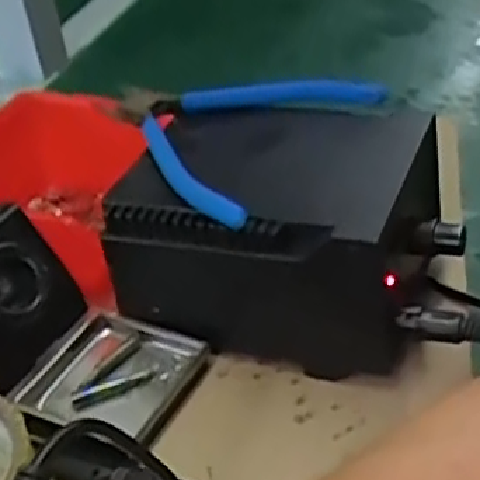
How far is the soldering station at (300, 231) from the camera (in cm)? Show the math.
Edges: (101, 238), (464, 238)
True span ≈ 18.3 cm
Span in the image = 464 - 101 = 363 px
Focal length ≈ 860 px
Depth = focal length * true span / span in the image = 860 * 18.3 / 363 = 43.4 cm
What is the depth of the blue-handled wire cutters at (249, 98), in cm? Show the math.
Edges: (155, 102), (384, 100)
True span ≈ 11.6 cm
Span in the image = sqrt((384 - 155)^2 + (102 - 100)^2) = 229 px
Depth = focal length * true span / span in the image = 860 * 11.6 / 229 = 43.6 cm
